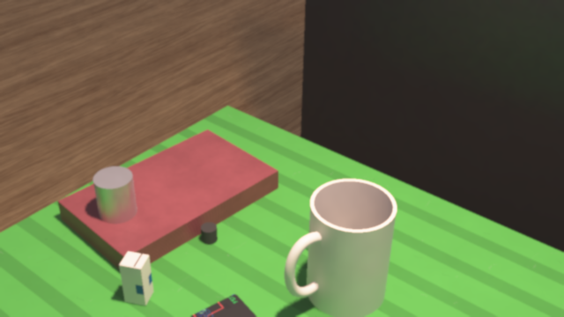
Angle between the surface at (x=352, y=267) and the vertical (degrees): 0
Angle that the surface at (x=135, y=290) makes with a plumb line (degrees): 0
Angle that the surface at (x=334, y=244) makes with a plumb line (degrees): 0
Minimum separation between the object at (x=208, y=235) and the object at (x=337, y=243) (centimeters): 11
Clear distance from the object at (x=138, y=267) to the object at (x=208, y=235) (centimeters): 9
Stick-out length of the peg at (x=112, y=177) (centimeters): 5
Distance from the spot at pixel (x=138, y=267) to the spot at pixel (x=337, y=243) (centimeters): 19
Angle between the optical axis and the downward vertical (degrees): 56
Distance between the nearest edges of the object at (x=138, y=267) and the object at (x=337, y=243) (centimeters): 14
